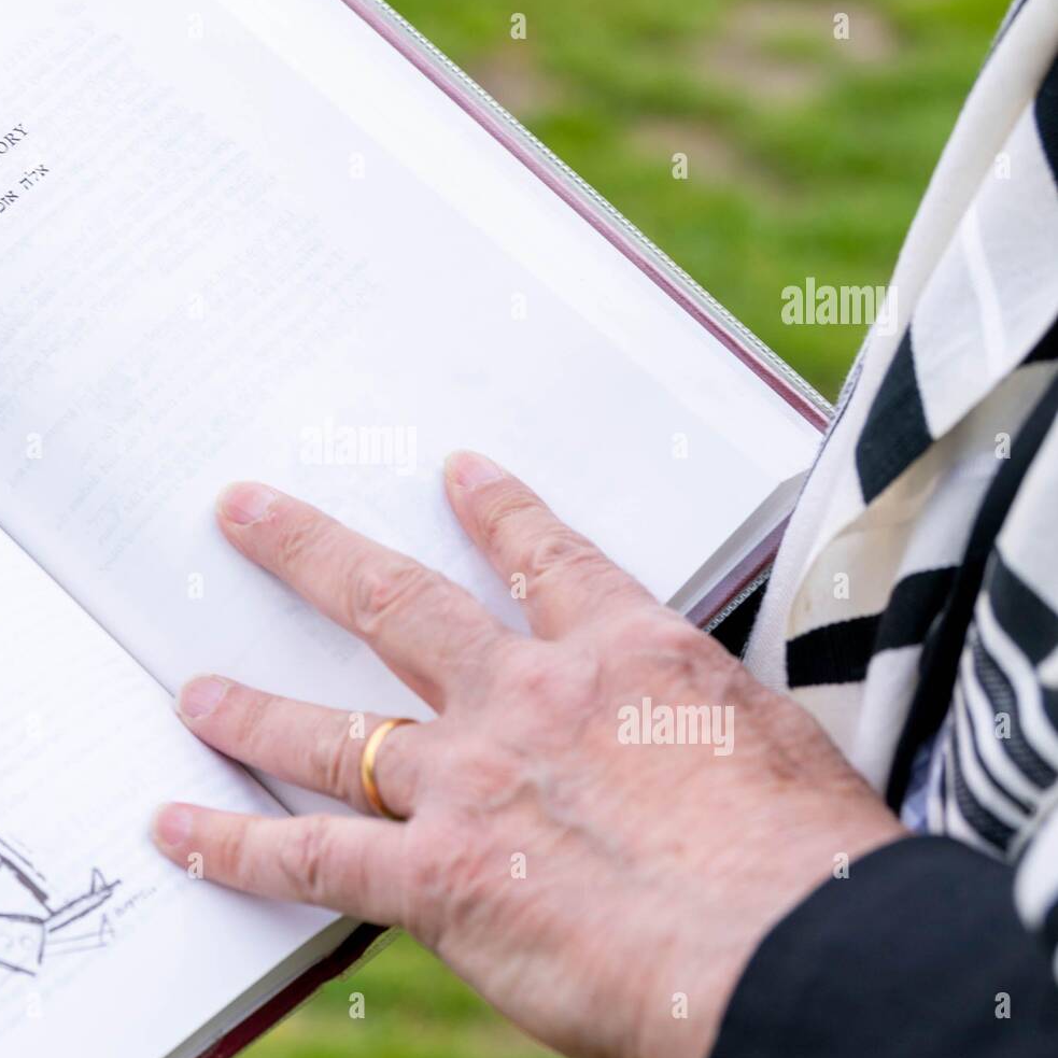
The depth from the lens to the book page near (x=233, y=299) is 603 mm.
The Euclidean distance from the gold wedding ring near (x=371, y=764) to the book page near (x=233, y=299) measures 115 mm.
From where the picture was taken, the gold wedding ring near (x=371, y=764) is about 565 mm away.
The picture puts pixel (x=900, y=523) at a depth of 549 mm.
